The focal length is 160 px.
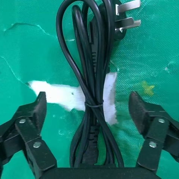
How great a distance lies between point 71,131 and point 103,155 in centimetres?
5.2

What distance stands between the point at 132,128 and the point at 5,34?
195 millimetres

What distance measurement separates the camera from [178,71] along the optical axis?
17.5cm

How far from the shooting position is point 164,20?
169mm

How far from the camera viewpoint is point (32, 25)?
189 millimetres

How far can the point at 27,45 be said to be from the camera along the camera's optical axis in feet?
0.639

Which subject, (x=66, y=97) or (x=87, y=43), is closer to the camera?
(x=87, y=43)

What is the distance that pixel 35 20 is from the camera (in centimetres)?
18.8

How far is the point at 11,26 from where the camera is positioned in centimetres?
19.4

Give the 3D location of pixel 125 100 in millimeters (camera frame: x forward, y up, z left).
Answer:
(191, -12, -41)

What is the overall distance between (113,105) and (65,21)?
0.364 ft

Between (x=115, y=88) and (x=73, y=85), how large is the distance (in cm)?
4.9

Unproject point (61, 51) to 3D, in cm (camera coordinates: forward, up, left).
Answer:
(19.0, 4.5, 3.3)

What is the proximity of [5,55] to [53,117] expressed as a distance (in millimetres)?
100

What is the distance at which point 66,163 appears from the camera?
0.219m

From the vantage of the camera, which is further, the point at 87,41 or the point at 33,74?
the point at 33,74

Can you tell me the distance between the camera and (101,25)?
0.137 metres

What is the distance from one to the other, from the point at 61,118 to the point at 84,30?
113 millimetres

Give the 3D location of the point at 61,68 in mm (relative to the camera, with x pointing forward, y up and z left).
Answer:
(193, 25, 34)

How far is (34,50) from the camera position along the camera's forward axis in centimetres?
19.4

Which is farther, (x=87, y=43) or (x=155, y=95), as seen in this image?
(x=155, y=95)
